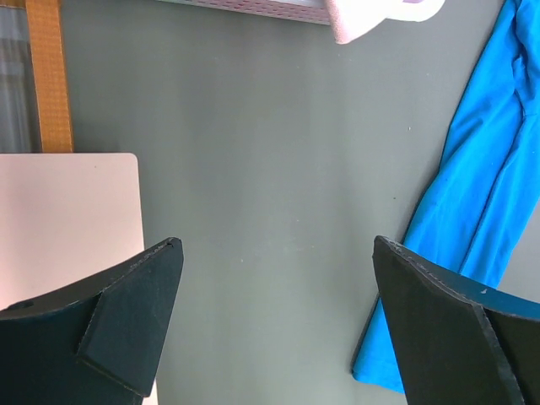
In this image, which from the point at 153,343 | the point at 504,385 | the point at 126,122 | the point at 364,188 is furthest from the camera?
the point at 364,188

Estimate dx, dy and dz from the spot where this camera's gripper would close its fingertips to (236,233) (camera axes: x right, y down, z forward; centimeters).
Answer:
(-3.8, 1.0, 17.2)

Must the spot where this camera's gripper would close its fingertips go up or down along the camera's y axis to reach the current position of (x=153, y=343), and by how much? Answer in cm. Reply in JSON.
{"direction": "down", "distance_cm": 3.1}

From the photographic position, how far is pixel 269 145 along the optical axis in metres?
0.329

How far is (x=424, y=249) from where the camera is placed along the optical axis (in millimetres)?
397

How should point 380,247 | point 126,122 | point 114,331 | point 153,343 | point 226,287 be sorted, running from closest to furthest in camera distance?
point 114,331 → point 153,343 → point 380,247 → point 126,122 → point 226,287

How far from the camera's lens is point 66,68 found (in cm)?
26.4

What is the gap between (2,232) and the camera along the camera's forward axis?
0.751ft

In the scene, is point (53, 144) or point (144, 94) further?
point (144, 94)

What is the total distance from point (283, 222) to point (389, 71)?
0.703 ft

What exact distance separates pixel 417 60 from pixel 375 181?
0.158 meters

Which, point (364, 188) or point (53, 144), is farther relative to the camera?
point (364, 188)

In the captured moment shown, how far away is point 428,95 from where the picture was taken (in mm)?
399

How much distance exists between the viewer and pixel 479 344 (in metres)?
0.070

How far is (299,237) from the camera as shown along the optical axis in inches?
13.60

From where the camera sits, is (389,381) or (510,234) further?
(510,234)

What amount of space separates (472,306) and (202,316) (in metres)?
0.278

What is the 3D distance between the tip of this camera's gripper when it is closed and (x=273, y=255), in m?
0.190

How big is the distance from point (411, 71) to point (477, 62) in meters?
0.114

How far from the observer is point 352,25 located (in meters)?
0.227

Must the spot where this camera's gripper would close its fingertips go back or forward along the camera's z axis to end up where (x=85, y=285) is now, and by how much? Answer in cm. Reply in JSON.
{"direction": "back", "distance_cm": 5.9}

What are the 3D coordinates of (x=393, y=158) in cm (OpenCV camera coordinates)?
(14.0, -5.2, 38.5)

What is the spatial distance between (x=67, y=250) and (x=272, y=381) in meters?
0.238

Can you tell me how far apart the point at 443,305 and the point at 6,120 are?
0.311 metres

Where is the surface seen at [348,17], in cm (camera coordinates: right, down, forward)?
(5.0, -12.5, 22.0)

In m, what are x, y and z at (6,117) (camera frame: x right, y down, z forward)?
(-0.205, -0.065, 0.249)

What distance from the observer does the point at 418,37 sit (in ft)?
1.280
